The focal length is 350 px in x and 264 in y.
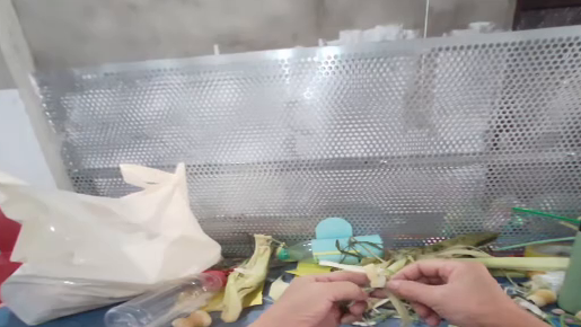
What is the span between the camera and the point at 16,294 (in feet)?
1.56

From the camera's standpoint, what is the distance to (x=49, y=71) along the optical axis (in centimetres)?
80.0

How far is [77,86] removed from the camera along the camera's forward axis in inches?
30.93

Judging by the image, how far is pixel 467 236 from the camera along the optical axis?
665 mm

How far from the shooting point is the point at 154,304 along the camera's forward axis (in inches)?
16.96

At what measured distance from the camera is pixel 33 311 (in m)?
0.46

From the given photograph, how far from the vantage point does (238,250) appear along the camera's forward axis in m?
0.77

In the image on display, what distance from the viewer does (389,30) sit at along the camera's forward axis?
7.640 ft

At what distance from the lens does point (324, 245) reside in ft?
2.17
